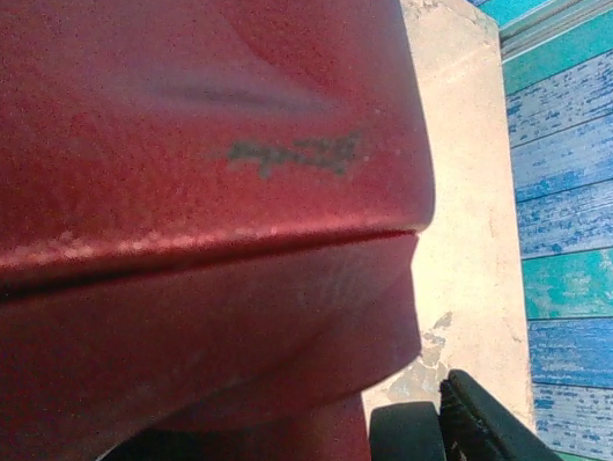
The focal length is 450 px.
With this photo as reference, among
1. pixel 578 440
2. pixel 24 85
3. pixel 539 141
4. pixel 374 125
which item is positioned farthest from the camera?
pixel 539 141

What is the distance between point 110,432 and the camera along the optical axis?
0.065m

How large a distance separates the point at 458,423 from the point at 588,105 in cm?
61.6

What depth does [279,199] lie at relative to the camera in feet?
0.223

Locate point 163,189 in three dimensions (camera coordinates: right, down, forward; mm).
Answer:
(-19, -5, 62)

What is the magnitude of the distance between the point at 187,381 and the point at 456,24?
0.575 m

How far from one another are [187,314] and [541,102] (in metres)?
0.668

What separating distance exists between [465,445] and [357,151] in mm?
48

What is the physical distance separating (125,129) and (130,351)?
30mm

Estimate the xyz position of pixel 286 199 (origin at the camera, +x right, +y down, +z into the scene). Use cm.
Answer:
(-0.3, -0.5, 6.8)

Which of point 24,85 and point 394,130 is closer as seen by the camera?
point 24,85

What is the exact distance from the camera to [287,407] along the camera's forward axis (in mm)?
76

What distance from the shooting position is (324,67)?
0.256 feet

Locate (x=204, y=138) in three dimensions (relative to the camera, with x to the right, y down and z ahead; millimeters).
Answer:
(-15, -13, 66)

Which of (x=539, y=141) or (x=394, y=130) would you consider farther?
(x=539, y=141)

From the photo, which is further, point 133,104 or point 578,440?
point 578,440

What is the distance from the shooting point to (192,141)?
2.55 inches

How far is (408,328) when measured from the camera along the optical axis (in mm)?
86

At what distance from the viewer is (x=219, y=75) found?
0.229 ft

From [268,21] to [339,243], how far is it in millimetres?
39

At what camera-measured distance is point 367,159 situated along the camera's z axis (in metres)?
0.077

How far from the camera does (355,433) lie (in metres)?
0.082

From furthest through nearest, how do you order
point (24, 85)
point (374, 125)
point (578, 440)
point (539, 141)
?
point (539, 141)
point (578, 440)
point (374, 125)
point (24, 85)
